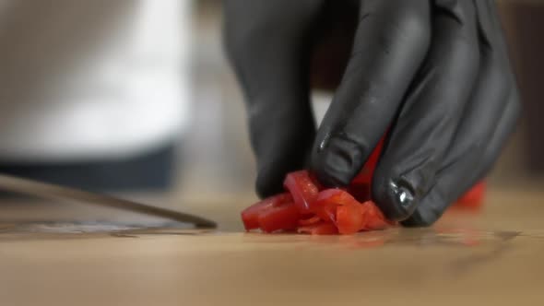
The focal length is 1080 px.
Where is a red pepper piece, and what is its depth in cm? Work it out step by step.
Pixel: (260, 207)
Edge pixels: (243, 221), (287, 193)
Size in the image = √((287 − 243)² + (221 − 193)²) = 52 px
Real size ≈ 1.7 cm
Depth = focal length × real size / size in the image = 1080 × 1.7 / 52 = 35.3 cm
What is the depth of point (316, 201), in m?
0.34
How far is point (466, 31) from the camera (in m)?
0.39
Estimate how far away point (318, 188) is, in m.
0.35
